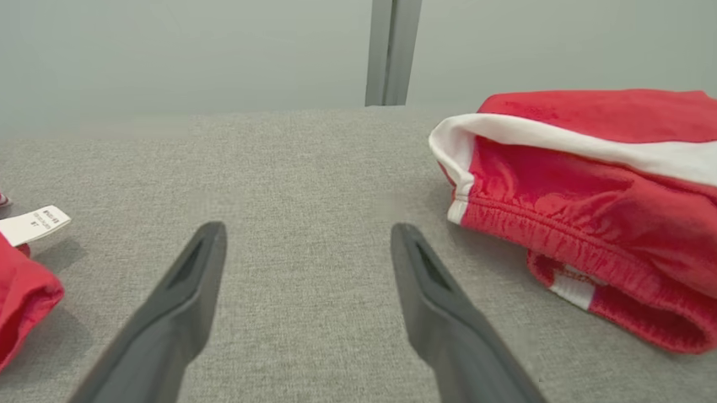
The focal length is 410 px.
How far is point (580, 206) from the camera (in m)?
0.19
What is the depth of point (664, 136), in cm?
18.6
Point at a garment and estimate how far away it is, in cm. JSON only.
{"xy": [633, 201], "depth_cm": 17.0}
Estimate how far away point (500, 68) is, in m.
0.71
